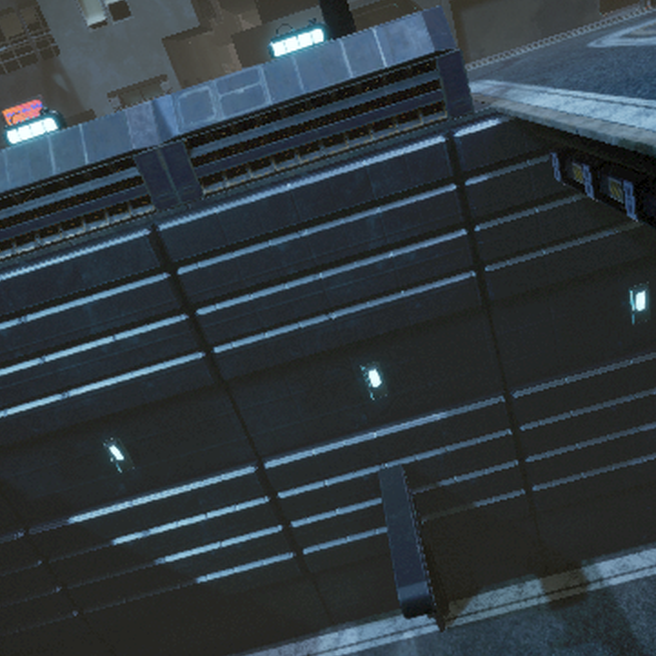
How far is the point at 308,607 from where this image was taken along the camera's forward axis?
1607 centimetres

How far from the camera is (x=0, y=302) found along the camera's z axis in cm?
1191

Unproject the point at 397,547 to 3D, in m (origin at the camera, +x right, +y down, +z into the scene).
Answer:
(1.40, 4.33, 11.66)

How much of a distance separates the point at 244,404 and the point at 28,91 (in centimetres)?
1648

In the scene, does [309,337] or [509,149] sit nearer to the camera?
[509,149]

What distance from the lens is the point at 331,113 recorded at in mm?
11110

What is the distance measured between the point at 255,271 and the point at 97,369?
4.08 meters

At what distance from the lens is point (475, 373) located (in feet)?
42.9

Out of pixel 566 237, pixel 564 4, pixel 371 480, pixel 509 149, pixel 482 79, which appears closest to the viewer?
pixel 509 149

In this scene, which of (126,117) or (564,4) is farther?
(564,4)

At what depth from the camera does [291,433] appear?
1367 cm

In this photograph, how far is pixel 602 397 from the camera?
13.2 meters

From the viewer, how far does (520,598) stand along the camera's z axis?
50.2ft

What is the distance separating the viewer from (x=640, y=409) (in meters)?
13.4

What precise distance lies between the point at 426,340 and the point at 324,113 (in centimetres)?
521

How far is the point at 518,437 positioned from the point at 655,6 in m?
15.8

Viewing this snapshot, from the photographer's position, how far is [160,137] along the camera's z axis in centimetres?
1141

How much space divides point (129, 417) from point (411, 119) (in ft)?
29.1

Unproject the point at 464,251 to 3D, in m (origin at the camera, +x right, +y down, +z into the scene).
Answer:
(2.78, -1.56, 11.63)

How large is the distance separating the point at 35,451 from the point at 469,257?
35.0 feet

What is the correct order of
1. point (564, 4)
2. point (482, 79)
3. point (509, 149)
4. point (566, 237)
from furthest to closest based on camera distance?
point (564, 4)
point (482, 79)
point (566, 237)
point (509, 149)

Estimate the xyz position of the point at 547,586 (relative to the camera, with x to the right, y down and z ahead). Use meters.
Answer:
(5.82, 6.76, 15.37)
